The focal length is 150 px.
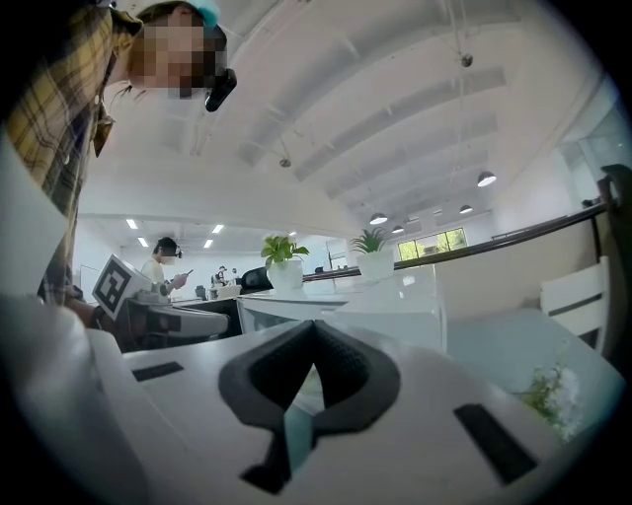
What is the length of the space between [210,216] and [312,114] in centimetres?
266.3

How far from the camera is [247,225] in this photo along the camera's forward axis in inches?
121.25

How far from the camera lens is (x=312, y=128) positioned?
245.8 cm

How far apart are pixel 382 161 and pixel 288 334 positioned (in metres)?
4.381

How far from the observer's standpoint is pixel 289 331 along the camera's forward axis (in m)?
0.086

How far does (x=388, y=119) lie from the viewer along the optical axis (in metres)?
2.259

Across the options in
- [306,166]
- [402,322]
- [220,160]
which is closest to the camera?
[402,322]

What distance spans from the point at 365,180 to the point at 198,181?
161.31 inches

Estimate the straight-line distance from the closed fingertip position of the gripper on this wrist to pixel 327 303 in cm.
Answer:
7.1

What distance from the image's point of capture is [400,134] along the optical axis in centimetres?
255.4

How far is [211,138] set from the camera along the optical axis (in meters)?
1.954

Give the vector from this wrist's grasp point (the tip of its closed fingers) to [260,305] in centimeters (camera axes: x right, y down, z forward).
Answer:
(-11.2, 6.5, 18.6)

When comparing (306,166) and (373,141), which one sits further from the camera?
(306,166)

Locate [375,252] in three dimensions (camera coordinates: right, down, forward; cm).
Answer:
(9.8, 0.6, 23.8)

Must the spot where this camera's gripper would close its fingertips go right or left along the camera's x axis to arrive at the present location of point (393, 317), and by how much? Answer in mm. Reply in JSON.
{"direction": "right", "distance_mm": 72}

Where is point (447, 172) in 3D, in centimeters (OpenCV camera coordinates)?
(370.5, -220.0, 311.8)

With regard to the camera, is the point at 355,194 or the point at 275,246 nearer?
the point at 275,246

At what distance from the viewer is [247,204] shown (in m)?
2.999

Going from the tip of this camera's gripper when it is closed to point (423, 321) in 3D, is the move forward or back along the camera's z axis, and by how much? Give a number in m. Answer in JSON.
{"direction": "back", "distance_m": 0.020}

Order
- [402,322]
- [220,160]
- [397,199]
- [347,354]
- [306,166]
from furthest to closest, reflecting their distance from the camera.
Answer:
[397,199], [306,166], [220,160], [402,322], [347,354]

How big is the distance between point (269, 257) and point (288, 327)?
271 millimetres

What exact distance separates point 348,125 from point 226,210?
9.854 ft

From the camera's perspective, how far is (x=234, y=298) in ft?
1.166

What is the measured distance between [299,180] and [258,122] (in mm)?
2060

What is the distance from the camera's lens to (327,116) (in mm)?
2225

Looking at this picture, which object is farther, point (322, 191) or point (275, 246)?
point (322, 191)

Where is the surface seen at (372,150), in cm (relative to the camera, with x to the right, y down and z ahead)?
(134.3, -238.9, 307.0)
